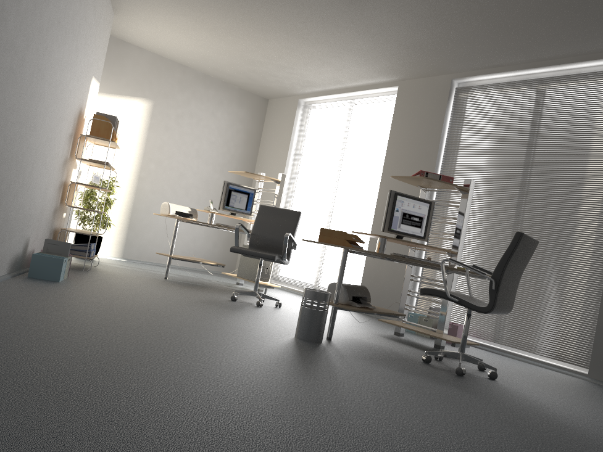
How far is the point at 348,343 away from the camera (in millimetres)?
4251

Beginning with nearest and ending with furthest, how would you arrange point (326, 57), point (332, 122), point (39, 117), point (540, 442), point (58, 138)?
point (540, 442)
point (39, 117)
point (58, 138)
point (326, 57)
point (332, 122)

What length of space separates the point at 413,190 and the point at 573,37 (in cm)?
232

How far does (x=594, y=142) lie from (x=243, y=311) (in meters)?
3.62

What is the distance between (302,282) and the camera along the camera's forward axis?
309 inches

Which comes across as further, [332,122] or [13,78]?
[332,122]

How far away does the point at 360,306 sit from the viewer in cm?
432

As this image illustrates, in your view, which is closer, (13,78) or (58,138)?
(13,78)

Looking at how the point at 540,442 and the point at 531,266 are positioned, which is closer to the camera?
the point at 540,442

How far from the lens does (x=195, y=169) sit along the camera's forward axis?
27.5 ft

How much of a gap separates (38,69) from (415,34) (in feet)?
11.6

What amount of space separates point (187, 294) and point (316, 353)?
2151mm

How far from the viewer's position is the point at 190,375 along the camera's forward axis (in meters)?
2.44

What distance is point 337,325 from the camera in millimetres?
5169

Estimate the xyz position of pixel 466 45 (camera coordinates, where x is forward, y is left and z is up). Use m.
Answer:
(5.58, -1.67, 1.83)

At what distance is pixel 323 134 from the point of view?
8.10m

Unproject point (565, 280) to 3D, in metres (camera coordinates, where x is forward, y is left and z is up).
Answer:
(5.12, -2.46, -0.51)

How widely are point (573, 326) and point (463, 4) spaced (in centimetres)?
304

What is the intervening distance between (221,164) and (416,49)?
3.86m

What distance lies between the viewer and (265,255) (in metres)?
5.39

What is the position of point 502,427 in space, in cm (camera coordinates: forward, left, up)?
(260, -95, -96)

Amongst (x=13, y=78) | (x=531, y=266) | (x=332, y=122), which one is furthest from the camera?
(x=332, y=122)

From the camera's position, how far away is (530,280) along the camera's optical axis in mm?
5364
